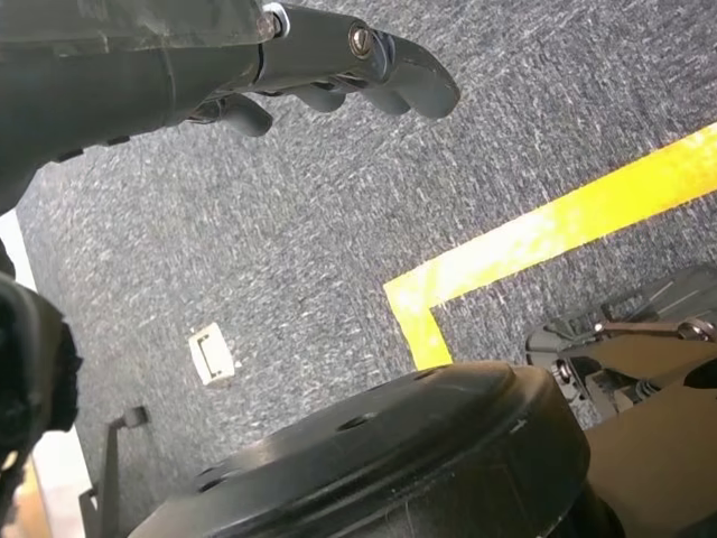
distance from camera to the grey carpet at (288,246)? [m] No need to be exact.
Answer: 0.76 m
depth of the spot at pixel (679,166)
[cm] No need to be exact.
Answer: 44 cm
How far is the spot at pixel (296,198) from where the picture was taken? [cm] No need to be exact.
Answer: 73 cm
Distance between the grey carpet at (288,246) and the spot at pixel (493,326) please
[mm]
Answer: 340 mm
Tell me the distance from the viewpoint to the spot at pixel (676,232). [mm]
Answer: 452 mm
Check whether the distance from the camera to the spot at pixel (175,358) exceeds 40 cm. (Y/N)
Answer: Y
